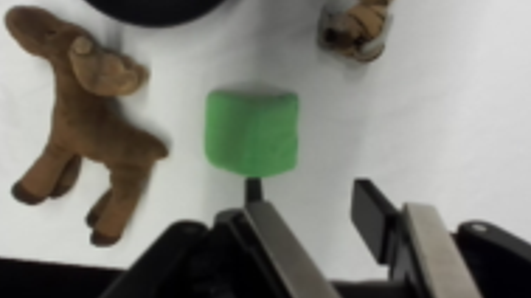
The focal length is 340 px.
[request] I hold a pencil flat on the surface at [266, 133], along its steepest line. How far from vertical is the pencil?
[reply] 66 deg
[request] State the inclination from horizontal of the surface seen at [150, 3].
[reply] 58 deg
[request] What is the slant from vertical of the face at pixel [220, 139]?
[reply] 59 deg
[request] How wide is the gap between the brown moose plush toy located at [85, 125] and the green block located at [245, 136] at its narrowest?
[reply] 3.8 cm
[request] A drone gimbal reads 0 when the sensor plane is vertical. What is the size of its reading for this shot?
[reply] 74 deg
